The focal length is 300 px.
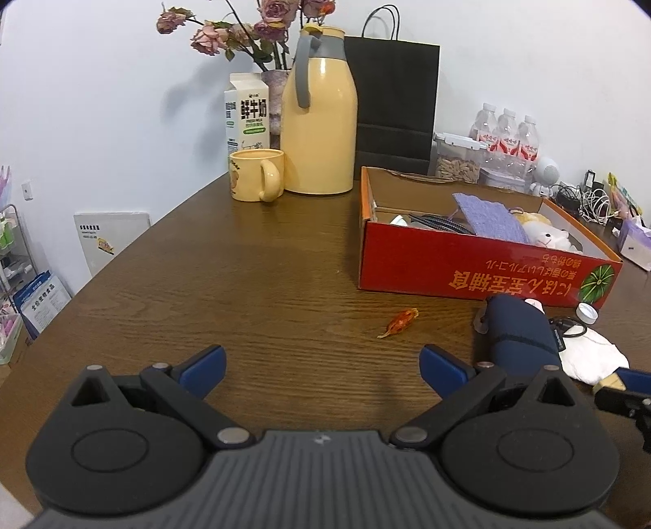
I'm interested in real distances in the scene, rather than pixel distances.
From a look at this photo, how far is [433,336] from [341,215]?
26.6cm

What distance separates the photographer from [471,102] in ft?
2.009

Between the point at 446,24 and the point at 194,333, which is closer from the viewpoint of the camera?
the point at 194,333

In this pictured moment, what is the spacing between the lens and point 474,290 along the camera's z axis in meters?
0.273

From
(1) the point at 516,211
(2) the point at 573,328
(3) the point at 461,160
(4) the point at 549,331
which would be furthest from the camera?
(3) the point at 461,160

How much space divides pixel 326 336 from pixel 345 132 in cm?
39.3

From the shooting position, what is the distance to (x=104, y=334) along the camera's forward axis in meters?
0.218

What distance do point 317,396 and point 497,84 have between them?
814 mm

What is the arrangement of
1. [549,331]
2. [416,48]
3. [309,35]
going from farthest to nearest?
[416,48] > [309,35] > [549,331]

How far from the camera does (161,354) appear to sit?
0.683 ft

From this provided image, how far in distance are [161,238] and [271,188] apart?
0.589 ft

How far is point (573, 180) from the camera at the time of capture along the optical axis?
654 millimetres

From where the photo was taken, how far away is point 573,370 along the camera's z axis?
0.601 ft

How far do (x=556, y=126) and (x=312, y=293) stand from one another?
0.843 metres

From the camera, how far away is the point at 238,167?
1.531 feet

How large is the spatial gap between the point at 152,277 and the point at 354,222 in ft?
0.914

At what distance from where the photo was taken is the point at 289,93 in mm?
452

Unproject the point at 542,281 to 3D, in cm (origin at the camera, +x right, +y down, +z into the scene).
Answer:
(22.6, 1.0, 25.6)

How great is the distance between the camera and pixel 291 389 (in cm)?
19.3

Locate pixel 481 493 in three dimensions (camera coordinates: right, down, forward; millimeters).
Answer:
(28, 40, 38)

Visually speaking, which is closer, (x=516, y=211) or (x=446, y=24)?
(x=516, y=211)

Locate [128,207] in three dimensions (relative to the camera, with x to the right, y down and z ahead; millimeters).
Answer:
(-663, -222, 867)

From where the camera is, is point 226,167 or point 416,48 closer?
point 416,48
